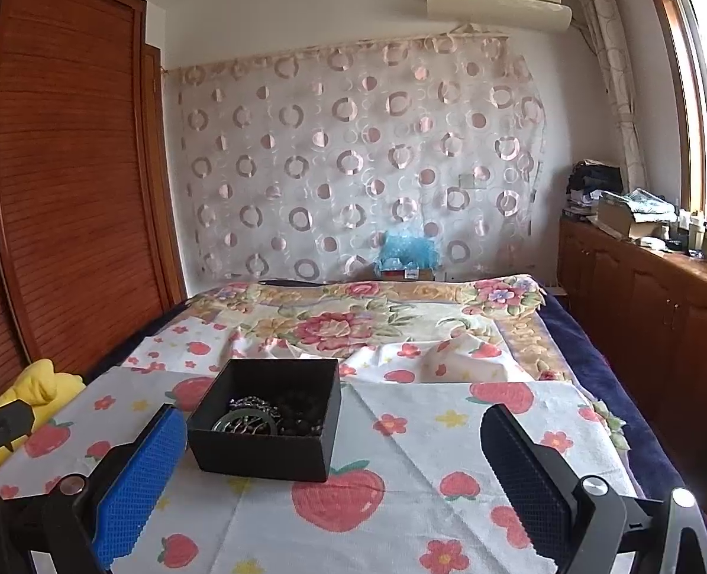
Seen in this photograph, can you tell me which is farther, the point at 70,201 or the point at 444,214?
the point at 444,214

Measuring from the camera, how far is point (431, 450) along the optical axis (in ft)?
1.039

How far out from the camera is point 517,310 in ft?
4.077

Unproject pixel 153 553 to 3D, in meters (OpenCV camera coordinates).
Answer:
(-0.159, 0.213, 0.201)

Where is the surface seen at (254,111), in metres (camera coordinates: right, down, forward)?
(-0.589, -1.086, 1.996)

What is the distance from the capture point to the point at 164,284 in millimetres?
1384

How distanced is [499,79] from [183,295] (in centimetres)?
249.1

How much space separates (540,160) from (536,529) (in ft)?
7.493

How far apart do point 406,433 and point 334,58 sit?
7.032 feet

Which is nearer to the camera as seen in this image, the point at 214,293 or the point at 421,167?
the point at 214,293

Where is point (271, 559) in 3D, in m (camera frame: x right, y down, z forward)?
(-0.059, 0.202, 0.210)

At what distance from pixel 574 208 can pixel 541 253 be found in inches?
14.09

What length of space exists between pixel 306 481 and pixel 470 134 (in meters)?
2.070

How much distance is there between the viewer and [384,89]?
1.897 metres

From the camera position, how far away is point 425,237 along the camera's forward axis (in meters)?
2.157

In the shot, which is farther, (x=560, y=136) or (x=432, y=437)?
(x=560, y=136)

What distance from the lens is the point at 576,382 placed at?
808 millimetres

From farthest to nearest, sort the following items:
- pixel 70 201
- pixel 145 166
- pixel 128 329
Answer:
pixel 145 166, pixel 128 329, pixel 70 201

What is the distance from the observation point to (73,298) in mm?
875

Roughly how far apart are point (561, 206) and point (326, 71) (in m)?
1.633

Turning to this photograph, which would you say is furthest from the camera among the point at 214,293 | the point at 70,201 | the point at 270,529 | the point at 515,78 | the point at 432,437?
the point at 515,78

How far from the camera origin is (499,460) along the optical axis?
0.091m

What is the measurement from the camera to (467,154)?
195.6 centimetres
